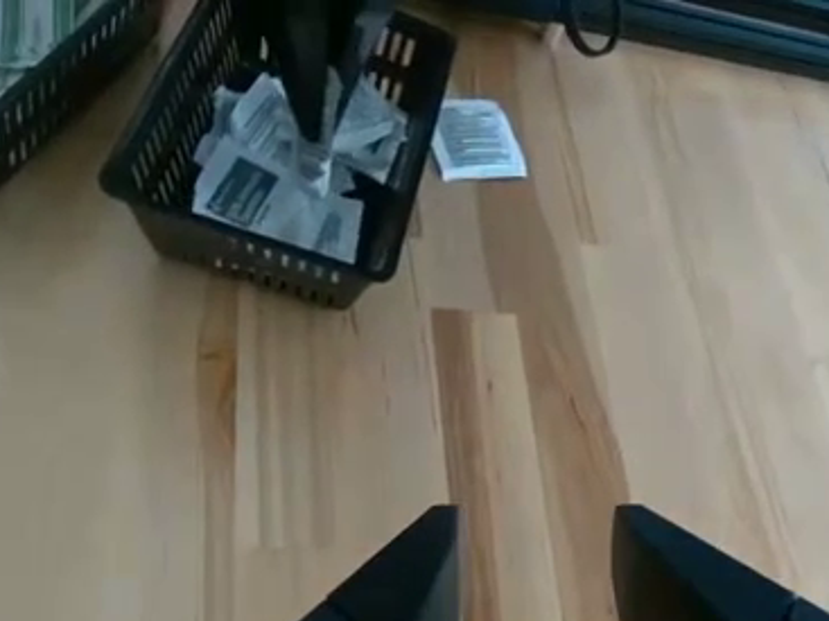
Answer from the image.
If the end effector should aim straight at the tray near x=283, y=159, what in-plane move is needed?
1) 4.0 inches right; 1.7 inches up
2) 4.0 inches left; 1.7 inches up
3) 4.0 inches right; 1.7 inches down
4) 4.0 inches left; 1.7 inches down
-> 2
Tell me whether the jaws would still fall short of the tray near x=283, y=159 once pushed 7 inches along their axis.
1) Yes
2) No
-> 1
